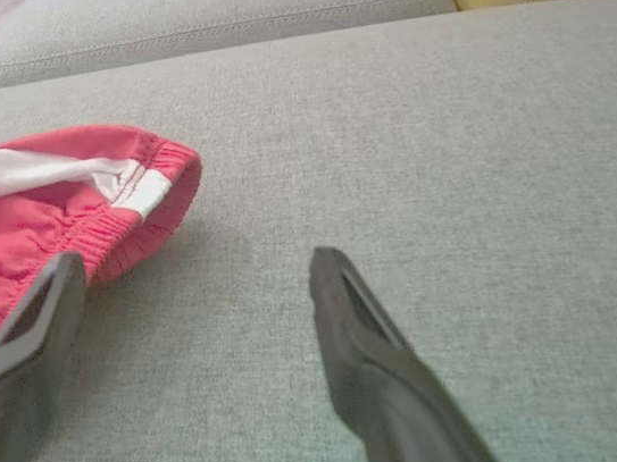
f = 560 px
**Identify whichever of the point at (105,114) and the point at (259,201) lies farther from the camera.**
The point at (105,114)

**what is distance of the point at (522,196) to the camera
I need it in m.**
Roughly 0.222 metres

**Estimate depth: the point at (422,410). I need it in m.**
Roughly 0.078 metres

**Need depth of the point at (440,179) from the camera. I need it in m.**
Roughly 0.233 metres

**How much distance separates the camera from the point at (556,129) (m)?**
Roughly 0.254 metres

**Compute the norm of the vector from the point at (259,201) to the point at (440,179). I need it in m.**
Roughly 0.070 metres

